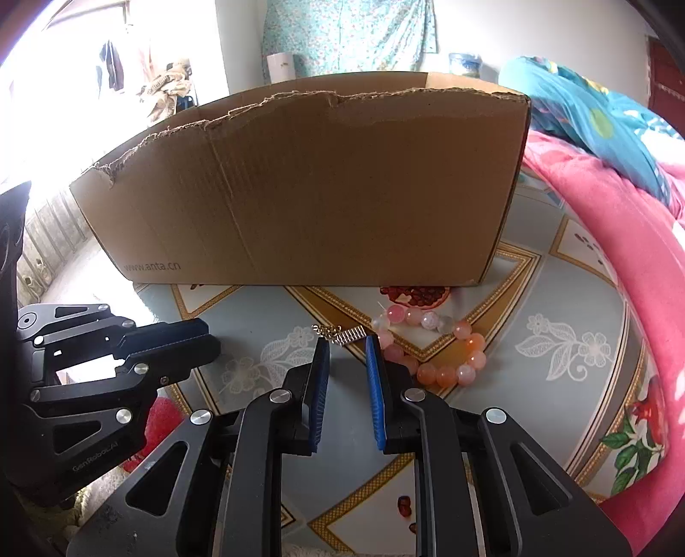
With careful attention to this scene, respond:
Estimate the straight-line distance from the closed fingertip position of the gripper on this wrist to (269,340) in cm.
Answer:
4.6

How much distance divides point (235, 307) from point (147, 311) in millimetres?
83

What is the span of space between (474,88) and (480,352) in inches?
5.86

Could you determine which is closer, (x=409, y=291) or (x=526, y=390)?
(x=526, y=390)

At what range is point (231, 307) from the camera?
0.502 ft

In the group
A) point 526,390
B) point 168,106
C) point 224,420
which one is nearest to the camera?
point 224,420

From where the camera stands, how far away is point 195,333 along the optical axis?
0.12 meters

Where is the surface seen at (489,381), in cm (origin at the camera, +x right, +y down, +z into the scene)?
(6.6, 4.8, 10.6)

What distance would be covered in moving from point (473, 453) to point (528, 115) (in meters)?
0.12

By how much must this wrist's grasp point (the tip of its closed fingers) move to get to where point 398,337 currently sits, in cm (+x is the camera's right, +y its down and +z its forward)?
(2.3, -0.8, 0.1)

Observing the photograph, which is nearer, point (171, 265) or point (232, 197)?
point (232, 197)

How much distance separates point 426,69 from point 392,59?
254 millimetres

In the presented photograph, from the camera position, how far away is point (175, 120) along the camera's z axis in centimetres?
21.0

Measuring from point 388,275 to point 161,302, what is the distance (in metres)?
0.17

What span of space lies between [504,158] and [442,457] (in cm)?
11.0

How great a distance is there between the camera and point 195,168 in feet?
0.33

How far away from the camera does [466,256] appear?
5.14 inches

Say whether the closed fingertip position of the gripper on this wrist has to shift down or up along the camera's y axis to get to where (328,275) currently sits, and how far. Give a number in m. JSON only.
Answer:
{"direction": "up", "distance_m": 0.040}

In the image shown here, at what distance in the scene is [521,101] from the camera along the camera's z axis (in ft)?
0.22

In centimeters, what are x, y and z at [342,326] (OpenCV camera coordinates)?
(-0.4, 2.4, 13.8)

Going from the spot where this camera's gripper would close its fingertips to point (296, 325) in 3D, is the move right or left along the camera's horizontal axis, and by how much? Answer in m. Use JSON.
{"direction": "left", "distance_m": 0.031}

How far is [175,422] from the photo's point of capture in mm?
101

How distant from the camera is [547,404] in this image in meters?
0.09

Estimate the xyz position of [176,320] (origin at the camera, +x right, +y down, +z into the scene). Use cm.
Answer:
(-11.8, 2.6, 14.9)

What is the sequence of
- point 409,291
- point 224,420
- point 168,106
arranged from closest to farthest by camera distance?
point 224,420
point 409,291
point 168,106

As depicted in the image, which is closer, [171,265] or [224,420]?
[224,420]

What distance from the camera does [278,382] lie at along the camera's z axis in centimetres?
11.8
